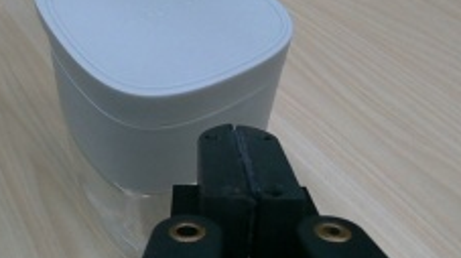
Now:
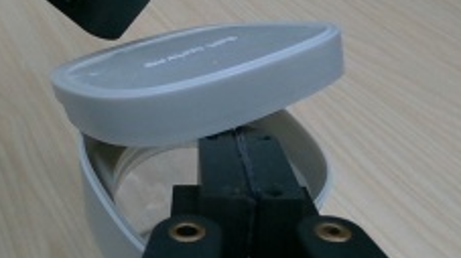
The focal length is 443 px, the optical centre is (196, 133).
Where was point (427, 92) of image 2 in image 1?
[394, 21]
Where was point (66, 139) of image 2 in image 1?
[45, 72]
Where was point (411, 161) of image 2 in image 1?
[377, 82]
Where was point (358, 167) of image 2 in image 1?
[327, 88]
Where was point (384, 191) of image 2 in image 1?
[352, 108]
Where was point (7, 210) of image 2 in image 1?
out of view
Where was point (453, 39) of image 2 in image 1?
out of view
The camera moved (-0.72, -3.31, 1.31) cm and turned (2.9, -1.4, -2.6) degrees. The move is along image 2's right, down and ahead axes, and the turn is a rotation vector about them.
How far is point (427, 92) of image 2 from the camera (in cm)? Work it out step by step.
Match in image 1: (394, 21)
Lens distortion: small
Without the rotation = (394, 21) rotated by (-2.9, 1.4, 2.6) degrees = (409, 53)
Disparity in y = 53 − 92 = -39 px
Pixels from centre = 53 − 133 = -80 px
Depth = (focal length × move down − pixels from centre × move ahead) ÷ disparity = (443 × (-3.31) − (-80) × 1.31) ÷ (-39) = (-1466.33 − (-104.8)) ÷ (-39) = -1361.53 ÷ (-39) = 34.9 cm
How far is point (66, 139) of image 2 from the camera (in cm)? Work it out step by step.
Match in image 1: (45, 72)
Lens distortion: small
Without the rotation = (45, 72) rotated by (-2.9, 1.4, 2.6) degrees = (60, 89)
Disparity in y = 89 − 139 = -50 px
Pixels from centre = 89 − 133 = -44 px
Depth = (focal length × move down − pixels from centre × move ahead) ÷ disparity = (443 × (-3.31) − (-44) × 1.31) ÷ (-50) = (-1466.33 − (-57.64)) ÷ (-50) = -1408.69 ÷ (-50) = 28.2 cm
